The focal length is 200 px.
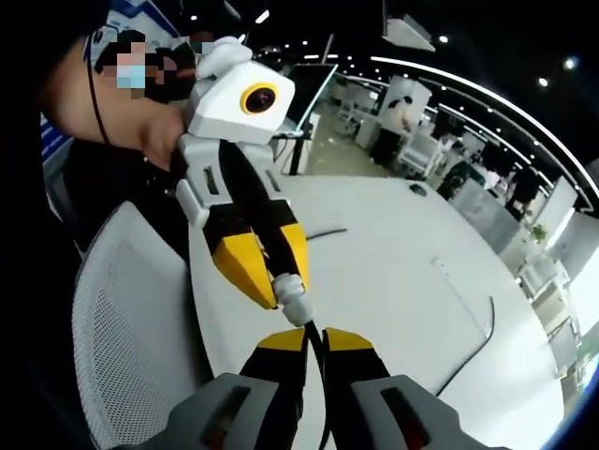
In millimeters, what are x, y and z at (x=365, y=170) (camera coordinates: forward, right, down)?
(2810, 871, -949)

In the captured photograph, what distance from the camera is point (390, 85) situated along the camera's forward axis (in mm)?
4068

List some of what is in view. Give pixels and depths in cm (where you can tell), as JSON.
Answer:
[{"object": "cable", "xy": [315, 350]}, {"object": "gland", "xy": [291, 298], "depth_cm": 10.9}]

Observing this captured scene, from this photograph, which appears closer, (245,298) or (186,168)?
(186,168)

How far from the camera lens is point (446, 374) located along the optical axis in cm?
24.1

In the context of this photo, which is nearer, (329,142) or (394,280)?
(394,280)

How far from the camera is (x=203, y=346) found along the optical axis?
230 mm

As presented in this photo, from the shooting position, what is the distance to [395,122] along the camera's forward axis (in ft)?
8.707

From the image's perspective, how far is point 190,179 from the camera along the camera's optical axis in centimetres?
10.5

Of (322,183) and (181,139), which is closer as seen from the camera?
(181,139)

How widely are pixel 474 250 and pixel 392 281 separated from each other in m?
0.553

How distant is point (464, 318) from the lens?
352 mm

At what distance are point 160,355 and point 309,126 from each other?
2.510 ft

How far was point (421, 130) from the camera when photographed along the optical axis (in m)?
2.272

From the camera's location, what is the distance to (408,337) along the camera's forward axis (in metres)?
0.302

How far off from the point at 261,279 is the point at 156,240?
263 millimetres

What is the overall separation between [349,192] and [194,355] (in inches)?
24.06

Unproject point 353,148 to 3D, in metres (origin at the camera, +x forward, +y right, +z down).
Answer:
(3.507, 0.873, -1.622)
